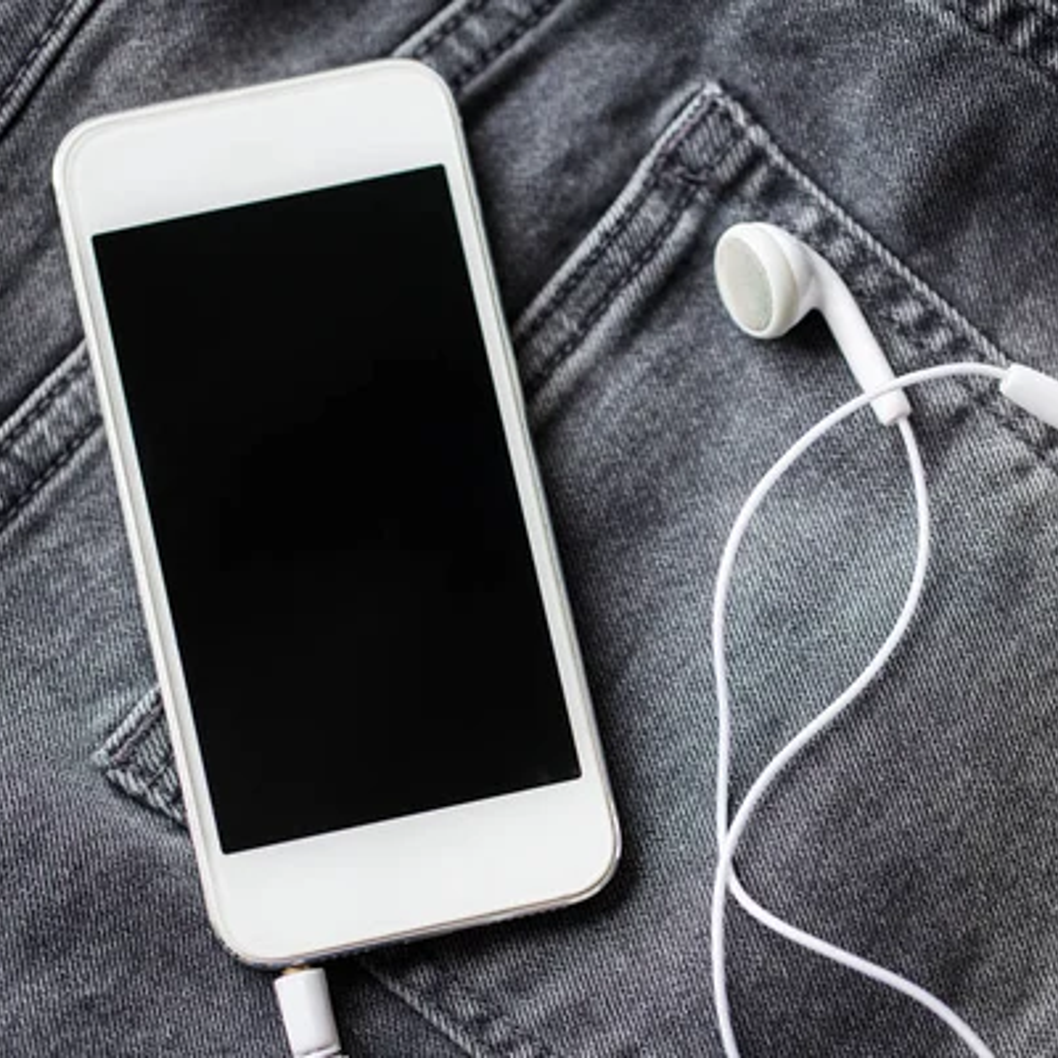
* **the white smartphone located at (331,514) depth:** 13.2 inches
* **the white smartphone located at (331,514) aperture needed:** 2.4 inches
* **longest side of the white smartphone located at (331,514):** 5.0 inches
